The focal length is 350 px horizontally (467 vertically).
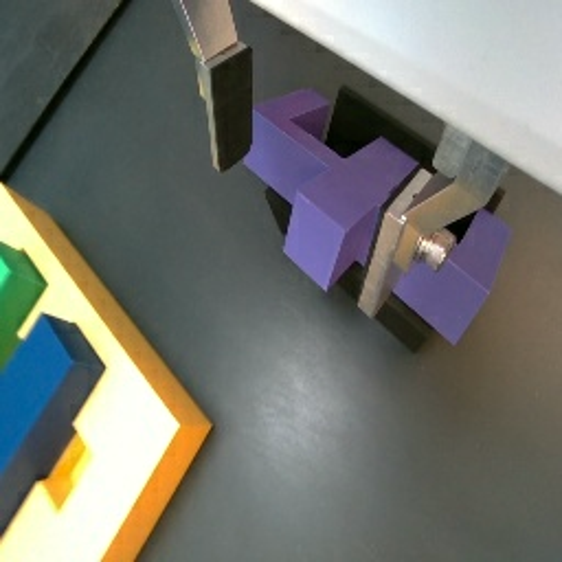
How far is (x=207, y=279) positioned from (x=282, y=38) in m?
0.184

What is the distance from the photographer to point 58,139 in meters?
0.357

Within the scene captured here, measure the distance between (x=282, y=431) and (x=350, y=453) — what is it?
47 mm

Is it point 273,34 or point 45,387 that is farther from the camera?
point 273,34

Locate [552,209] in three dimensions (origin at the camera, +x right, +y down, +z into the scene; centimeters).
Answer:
(19.0, -3.8, 23.3)

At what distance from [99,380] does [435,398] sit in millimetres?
219

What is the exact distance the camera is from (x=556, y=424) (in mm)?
206

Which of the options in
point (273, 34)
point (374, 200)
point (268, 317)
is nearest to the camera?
point (374, 200)

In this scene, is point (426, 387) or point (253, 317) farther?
point (253, 317)

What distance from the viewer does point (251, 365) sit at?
0.257 metres

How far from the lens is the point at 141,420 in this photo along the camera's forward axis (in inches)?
8.25

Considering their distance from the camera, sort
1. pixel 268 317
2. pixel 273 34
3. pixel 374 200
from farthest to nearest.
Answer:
pixel 273 34, pixel 268 317, pixel 374 200

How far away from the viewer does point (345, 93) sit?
0.245m

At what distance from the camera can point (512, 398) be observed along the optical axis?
0.701 feet

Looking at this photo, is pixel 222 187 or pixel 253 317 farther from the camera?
pixel 222 187

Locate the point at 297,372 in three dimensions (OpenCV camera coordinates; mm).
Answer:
(17, 48, 248)

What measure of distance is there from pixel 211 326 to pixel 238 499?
97mm

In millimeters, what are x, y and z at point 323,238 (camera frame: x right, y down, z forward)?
(25, -17, 173)

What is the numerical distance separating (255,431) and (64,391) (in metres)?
0.123

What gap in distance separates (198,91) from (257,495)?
0.271 meters

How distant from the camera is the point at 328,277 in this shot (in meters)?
0.179

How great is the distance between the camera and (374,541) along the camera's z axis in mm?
214

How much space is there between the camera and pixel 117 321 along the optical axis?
25.6cm
